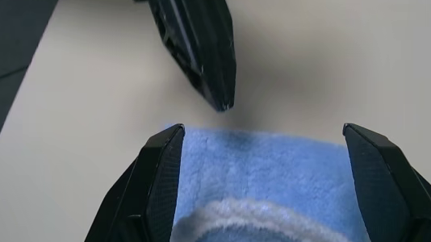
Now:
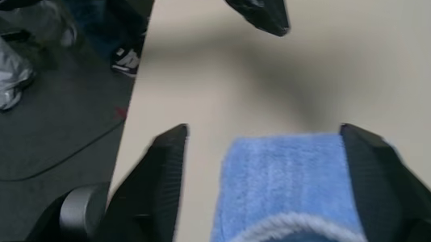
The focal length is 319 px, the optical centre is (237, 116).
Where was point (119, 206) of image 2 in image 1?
on the gripper
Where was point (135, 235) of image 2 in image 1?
on the gripper
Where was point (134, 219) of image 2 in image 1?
on the gripper
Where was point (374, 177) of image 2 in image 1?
on the gripper
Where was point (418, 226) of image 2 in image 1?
on the gripper
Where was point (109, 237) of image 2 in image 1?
on the gripper
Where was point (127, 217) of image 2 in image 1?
on the gripper
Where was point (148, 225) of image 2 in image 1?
on the gripper
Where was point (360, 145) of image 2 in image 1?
on the gripper
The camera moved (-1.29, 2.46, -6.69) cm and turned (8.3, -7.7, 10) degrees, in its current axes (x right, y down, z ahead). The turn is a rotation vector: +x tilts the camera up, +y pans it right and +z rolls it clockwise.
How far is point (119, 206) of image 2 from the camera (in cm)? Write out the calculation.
Match in image 1: it moves with the camera, so can't triangulate
Depth ≈ 8.9 cm
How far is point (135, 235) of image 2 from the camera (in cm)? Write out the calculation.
Match in image 1: it moves with the camera, so can't triangulate
Depth ≈ 8.8 cm
